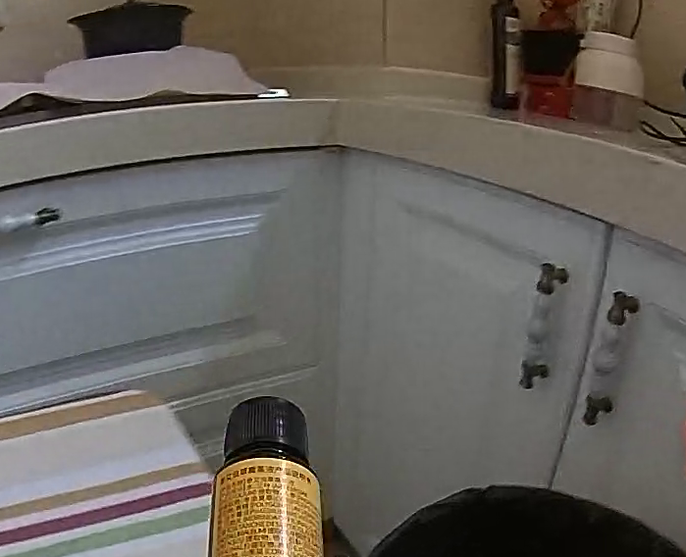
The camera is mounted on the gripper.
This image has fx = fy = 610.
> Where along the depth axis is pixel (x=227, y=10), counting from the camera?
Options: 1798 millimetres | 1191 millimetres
1191 millimetres
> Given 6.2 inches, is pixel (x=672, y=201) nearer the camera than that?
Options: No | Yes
No
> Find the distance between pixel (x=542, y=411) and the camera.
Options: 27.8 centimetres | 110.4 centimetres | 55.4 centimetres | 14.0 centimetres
55.4 centimetres
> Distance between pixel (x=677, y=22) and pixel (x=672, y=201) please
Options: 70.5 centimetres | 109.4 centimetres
70.5 centimetres
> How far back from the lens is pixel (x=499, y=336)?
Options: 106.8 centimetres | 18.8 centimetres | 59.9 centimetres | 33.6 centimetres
59.9 centimetres
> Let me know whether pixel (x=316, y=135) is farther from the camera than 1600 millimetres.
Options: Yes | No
No
